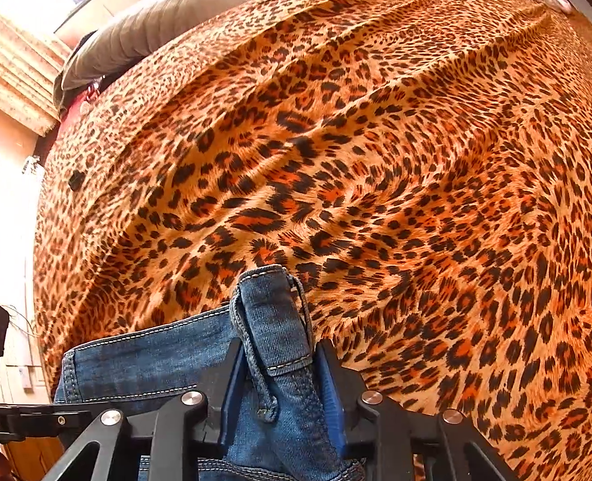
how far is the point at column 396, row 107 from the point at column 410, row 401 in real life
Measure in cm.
roughly 20.9 cm

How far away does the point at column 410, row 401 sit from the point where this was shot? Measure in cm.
roughly 12.8 cm

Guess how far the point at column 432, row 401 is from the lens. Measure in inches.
roughly 4.9 in

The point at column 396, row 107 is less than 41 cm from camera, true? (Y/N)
Y

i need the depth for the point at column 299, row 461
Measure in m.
roughly 0.093 m

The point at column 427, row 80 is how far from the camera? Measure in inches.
roughly 7.6 in

